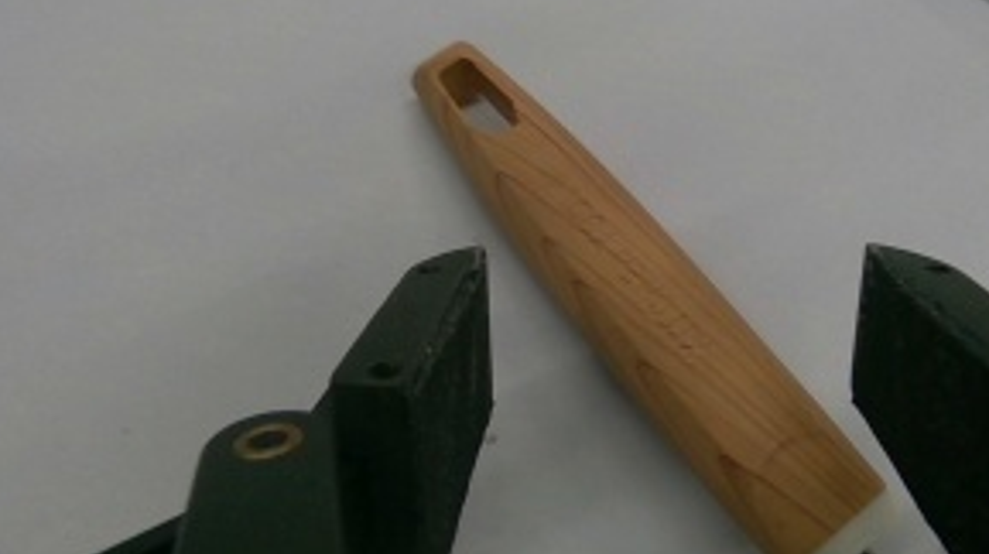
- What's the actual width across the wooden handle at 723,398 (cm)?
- That'd be about 2 cm.
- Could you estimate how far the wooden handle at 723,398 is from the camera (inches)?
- 5 in, roughly.
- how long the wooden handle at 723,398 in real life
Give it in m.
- My estimate is 0.11 m.
